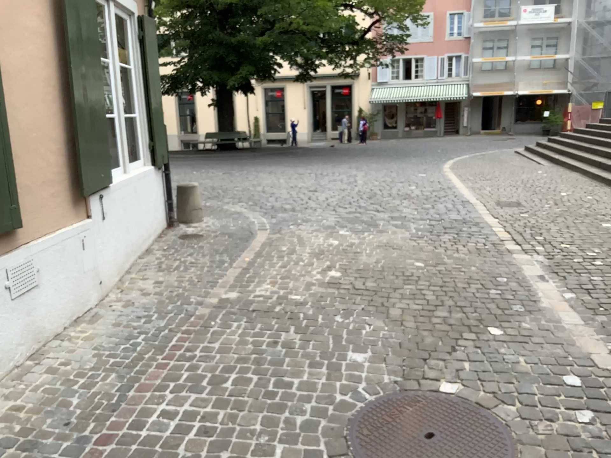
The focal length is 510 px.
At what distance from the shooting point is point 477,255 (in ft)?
15.8

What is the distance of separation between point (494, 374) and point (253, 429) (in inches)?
52.5

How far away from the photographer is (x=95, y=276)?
3.88 metres

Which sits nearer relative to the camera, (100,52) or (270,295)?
(270,295)

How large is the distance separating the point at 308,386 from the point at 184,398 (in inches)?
25.2

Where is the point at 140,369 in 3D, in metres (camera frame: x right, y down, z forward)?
(-0.90, 0.79, 2.89)

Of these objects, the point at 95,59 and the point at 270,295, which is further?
the point at 95,59

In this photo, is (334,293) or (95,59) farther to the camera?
(95,59)

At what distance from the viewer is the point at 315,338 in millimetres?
3227

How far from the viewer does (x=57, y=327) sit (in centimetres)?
330

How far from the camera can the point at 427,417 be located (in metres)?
2.39

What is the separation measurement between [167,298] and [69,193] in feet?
3.39

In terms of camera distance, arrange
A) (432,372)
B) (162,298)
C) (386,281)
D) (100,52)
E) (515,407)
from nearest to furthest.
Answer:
(515,407)
(432,372)
(162,298)
(386,281)
(100,52)

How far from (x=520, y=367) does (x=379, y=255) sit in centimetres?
217

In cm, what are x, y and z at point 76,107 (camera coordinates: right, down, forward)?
(-172, -93, 393)

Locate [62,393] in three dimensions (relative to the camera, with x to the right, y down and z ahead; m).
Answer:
(-1.23, 0.85, 2.65)

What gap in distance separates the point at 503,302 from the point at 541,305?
0.26m

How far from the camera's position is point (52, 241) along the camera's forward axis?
128 inches

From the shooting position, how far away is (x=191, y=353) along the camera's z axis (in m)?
3.07

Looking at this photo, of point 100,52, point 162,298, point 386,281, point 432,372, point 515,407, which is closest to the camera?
point 515,407

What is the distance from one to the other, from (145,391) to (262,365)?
65cm

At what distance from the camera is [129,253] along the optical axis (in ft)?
15.2

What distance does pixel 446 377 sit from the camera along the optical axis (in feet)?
9.02
